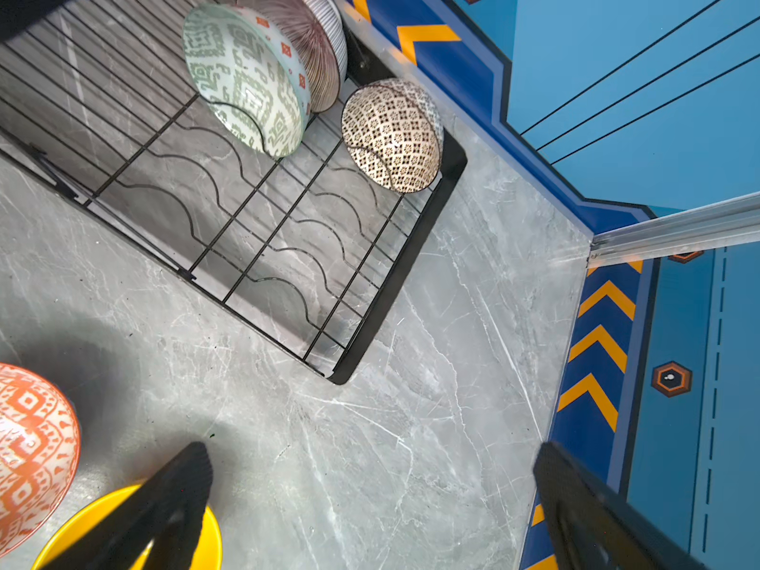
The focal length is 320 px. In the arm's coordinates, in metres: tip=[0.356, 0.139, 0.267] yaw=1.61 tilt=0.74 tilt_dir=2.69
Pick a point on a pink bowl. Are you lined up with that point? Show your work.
Pink bowl: at (323, 44)
Spot straight below the gripper: (274, 371)
Offset right in the picture ≈ 0.016 m
Offset up in the picture ≈ 0.267 m
Picture right, in the arm's axes = (cos(yaw), sin(yaw)) = (cos(1.61), sin(1.61)) = (-0.039, 0.999)
Picture up, in the arm's axes = (-sin(yaw), cos(yaw)) = (-0.999, -0.039)
Move = offset right × picture right + offset up × picture up = 0.016 × (-0.039, 0.999) + 0.267 × (-0.999, -0.039) = (-0.267, 0.006) m
Goal = tip + move = (0.356, 0.139) + (-0.267, 0.006) = (0.089, 0.145) m
Length of the move = √((-0.267)² + 0.006²) = 0.267 m
Lined up (within 0.02 m)? 0.267 ≥ 0.02, so no
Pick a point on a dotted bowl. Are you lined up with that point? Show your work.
Dotted bowl: at (392, 138)
Spot straight below the gripper: (274, 371)
Offset right in the picture ≈ 0.093 m
Offset up in the picture ≈ 0.215 m
Picture right, in the arm's axes = (cos(yaw), sin(yaw)) = (cos(1.61), sin(1.61)) = (-0.039, 0.999)
Picture up, in the arm's axes = (-sin(yaw), cos(yaw)) = (-0.999, -0.039)
Move = offset right × picture right + offset up × picture up = 0.093 × (-0.039, 0.999) + 0.215 × (-0.999, -0.039) = (-0.218, 0.085) m
Goal = tip + move = (0.356, 0.139) + (-0.218, 0.085) = (0.138, 0.224) m
Length of the move = √((-0.218)² + 0.085²) = 0.234 m
Lined up (within 0.02 m)? 0.234 ≥ 0.02, so no
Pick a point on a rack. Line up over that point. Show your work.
Rack: at (399, 276)
Spot straight below the gripper: (274, 371)
Offset right in the picture ≈ 0.113 m
Offset up in the picture ≈ 0.090 m
Picture right, in the arm's axes = (cos(yaw), sin(yaw)) = (cos(1.61), sin(1.61)) = (-0.039, 0.999)
Picture up, in the arm's axes = (-sin(yaw), cos(yaw)) = (-0.999, -0.039)
Move = offset right × picture right + offset up × picture up = 0.113 × (-0.039, 0.999) + 0.090 × (-0.999, -0.039) = (-0.094, 0.109) m
Goal = tip + move = (0.356, 0.139) + (-0.094, 0.109) = (0.262, 0.248) m
Length of the move = √((-0.094)² + 0.109²) = 0.144 m
Lined up before the move (within 0.02 m)? 0.144 ≥ 0.02, so no
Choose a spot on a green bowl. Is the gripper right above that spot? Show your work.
Green bowl: at (250, 79)
Spot straight below the gripper: (274, 371)
Offset right in the picture ≈ -0.040 m
Offset up in the picture ≈ 0.268 m
Picture right, in the arm's axes = (cos(yaw), sin(yaw)) = (cos(1.61), sin(1.61)) = (-0.039, 0.999)
Picture up, in the arm's axes = (-sin(yaw), cos(yaw)) = (-0.999, -0.039)
Move = offset right × picture right + offset up × picture up = -0.040 × (-0.039, 0.999) + 0.268 × (-0.999, -0.039) = (-0.266, -0.050) m
Goal = tip + move = (0.356, 0.139) + (-0.266, -0.050) = (0.090, 0.089) m
Length of the move = √((-0.266)² + (-0.050)²) = 0.271 m
Lined up (within 0.02 m)? 0.271 ≥ 0.02, so no
